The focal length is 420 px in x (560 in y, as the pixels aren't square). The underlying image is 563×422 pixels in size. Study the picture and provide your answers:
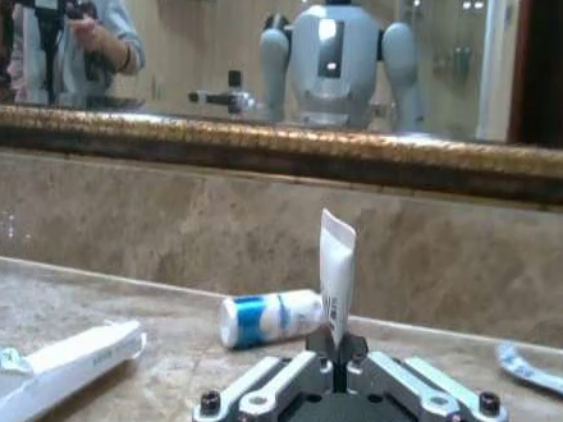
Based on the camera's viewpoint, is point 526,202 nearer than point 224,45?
Yes

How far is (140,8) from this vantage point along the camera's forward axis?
2363 mm

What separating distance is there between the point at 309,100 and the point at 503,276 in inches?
36.60

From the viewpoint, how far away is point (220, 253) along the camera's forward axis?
0.577 metres

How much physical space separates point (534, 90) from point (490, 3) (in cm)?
66.8

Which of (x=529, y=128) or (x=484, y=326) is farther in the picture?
(x=529, y=128)

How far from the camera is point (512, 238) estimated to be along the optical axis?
478mm

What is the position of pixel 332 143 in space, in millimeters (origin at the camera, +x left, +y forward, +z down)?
(-63, 514, -62)

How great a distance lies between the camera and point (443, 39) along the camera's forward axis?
226.3 cm

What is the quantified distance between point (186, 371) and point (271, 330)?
9.3 centimetres

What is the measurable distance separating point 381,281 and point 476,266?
0.115m

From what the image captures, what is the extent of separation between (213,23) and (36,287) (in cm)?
277.4

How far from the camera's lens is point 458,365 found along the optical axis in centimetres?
43.2

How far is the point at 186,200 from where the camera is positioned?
58.6cm

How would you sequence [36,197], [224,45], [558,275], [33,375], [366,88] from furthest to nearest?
[224,45], [366,88], [36,197], [558,275], [33,375]

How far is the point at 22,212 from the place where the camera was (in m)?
0.659

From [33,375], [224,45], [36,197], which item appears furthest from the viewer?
[224,45]

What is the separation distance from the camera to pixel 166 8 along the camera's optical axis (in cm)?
264.2

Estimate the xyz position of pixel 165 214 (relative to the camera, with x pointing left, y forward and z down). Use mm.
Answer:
(160, 595, 3)

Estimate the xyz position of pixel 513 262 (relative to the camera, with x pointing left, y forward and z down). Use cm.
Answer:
(-27.9, 47.9, 4.7)

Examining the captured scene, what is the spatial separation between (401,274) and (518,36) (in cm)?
132.1

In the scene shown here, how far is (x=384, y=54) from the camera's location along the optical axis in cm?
131.9
